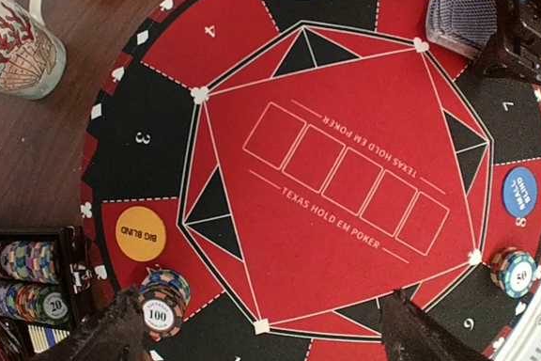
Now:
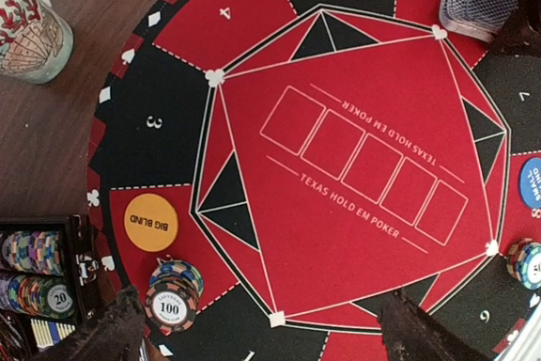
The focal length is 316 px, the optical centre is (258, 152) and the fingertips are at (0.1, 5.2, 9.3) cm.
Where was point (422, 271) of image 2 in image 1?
[403, 280]
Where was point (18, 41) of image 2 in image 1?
[12, 61]
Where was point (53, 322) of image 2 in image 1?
[49, 328]
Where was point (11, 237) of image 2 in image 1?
[9, 247]
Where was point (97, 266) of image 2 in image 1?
[90, 275]
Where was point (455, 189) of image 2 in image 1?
[436, 200]
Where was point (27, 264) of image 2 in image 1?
[24, 273]
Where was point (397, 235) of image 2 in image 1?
[378, 246]
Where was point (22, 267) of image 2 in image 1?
[19, 275]
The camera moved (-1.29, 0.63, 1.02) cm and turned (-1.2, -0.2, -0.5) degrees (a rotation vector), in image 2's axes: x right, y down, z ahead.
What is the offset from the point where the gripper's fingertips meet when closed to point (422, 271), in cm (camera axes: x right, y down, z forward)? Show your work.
In image 1: (403, 280)
Lens distortion: too large to triangulate
Depth by eye ≈ 22.8 cm
Right of the camera ≈ 13.7 cm
Down from the camera ≈ 10.0 cm
From the fingertips = (right, down, depth) − fingertips = (13.7, 10.0, 22.8) − (0.1, 5.2, 9.3) = (13.6, 4.8, 13.5) cm
Between the fingers? no
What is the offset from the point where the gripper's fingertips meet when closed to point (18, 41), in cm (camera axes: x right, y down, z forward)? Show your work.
In image 1: (12, 61)
Lens distortion: too large to triangulate
Depth by eye ≈ 19.9 cm
Right of the camera ≈ -20.0 cm
Down from the camera ≈ -9.1 cm
From the fingertips = (right, down, depth) − fingertips = (-20.0, -9.1, 19.9) − (0.1, 5.2, 9.3) = (-20.1, -14.3, 10.6) cm
Between the fingers? no
